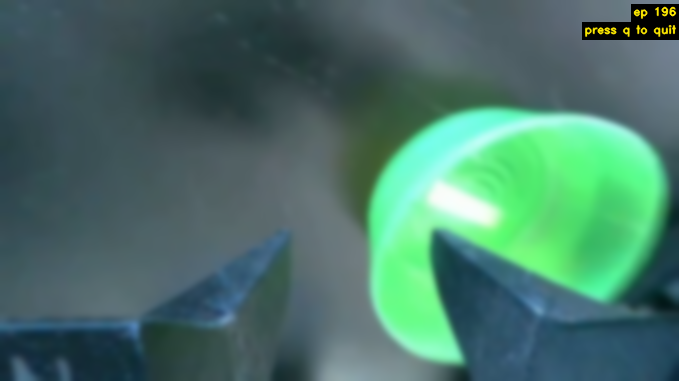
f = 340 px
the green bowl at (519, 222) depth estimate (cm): 18.9
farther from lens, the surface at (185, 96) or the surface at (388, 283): surface at (388, 283)
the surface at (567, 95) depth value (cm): 16.8
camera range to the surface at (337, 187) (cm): 17.4
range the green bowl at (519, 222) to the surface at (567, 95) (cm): 6.8
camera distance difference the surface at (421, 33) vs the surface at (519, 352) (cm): 7.7
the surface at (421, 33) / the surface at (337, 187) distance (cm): 7.9
